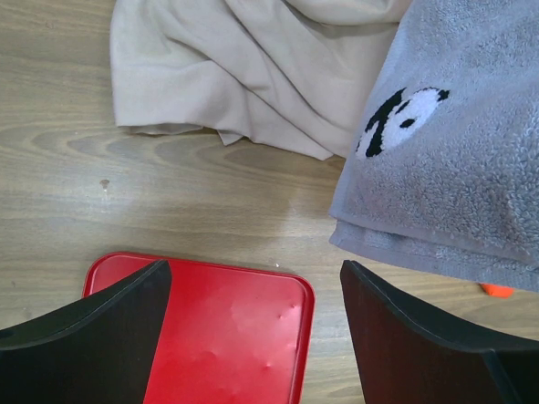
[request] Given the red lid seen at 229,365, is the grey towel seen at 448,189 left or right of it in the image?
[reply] right
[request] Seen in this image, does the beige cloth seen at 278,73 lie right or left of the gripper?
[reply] right
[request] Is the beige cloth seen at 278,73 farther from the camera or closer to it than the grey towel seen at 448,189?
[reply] farther
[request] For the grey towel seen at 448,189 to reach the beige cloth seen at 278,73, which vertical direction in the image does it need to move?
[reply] up
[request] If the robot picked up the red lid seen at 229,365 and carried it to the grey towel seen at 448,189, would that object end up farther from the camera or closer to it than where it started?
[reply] closer
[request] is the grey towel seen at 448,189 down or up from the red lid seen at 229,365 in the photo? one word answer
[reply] up
